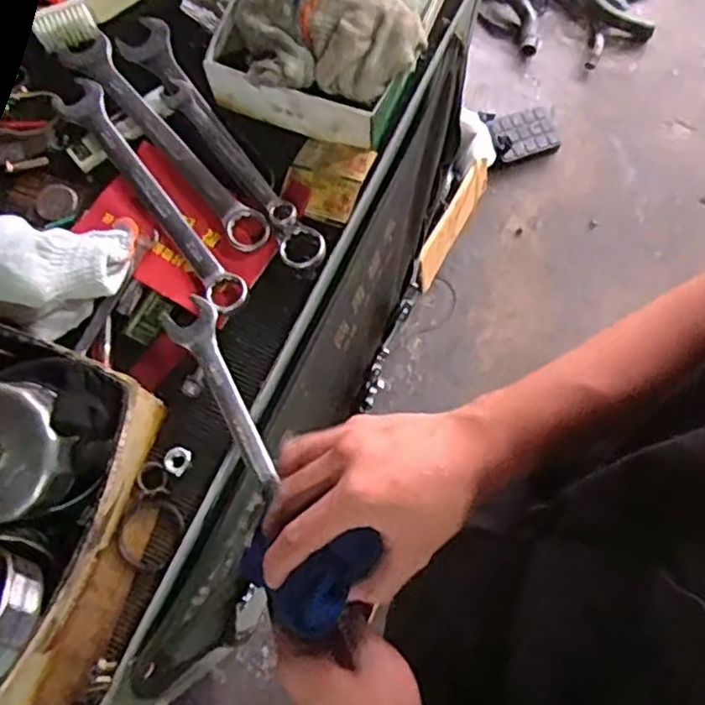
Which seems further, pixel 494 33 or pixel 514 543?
pixel 494 33

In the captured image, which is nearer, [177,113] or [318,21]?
[318,21]

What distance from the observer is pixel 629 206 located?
5.371ft

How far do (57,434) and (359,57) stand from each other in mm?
325

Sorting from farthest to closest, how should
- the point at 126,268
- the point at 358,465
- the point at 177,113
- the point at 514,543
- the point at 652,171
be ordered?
the point at 652,171 → the point at 177,113 → the point at 126,268 → the point at 514,543 → the point at 358,465

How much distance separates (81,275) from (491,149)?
115.4cm

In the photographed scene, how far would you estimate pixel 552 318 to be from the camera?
1.571 m

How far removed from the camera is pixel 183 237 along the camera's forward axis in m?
0.499

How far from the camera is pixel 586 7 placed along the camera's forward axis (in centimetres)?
180.7

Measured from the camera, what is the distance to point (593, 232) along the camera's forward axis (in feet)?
5.224

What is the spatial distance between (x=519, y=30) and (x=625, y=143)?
41.2 centimetres

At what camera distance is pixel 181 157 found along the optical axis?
52.2 centimetres

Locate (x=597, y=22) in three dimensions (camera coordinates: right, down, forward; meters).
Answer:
(0.663, -0.891, 1.790)

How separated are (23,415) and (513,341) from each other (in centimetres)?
130.9

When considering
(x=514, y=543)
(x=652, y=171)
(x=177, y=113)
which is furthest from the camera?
(x=652, y=171)

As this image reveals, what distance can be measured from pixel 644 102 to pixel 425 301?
0.810 meters

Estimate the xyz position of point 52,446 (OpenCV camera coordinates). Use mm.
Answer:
(-166, 52, 368)

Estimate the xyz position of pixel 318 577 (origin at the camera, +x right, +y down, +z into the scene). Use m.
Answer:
(-0.019, 0.126, 0.370)

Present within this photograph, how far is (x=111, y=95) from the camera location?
53.9 centimetres

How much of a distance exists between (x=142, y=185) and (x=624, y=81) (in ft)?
5.315

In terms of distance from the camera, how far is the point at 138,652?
0.420 m

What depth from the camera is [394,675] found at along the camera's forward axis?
0.390m

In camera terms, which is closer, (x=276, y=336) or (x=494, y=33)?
(x=276, y=336)
